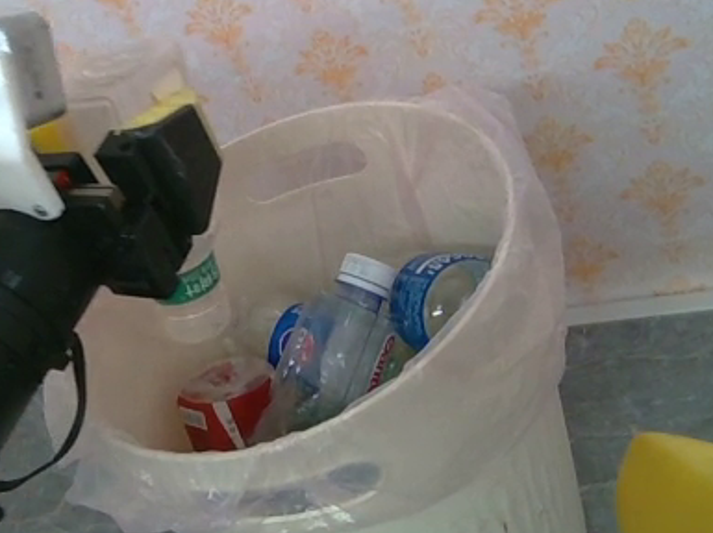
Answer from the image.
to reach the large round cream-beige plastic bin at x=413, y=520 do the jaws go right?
Yes
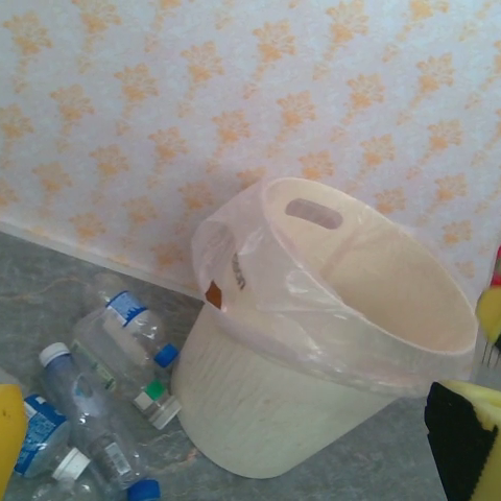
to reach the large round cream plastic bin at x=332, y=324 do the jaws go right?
Yes
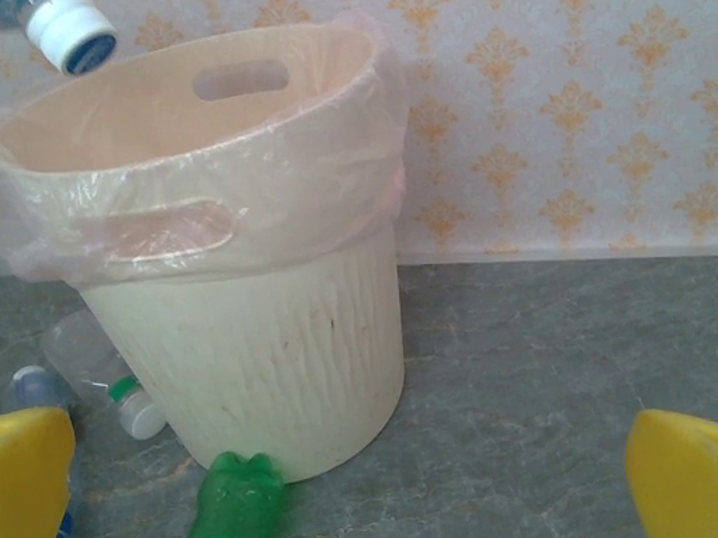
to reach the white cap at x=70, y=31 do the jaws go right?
No
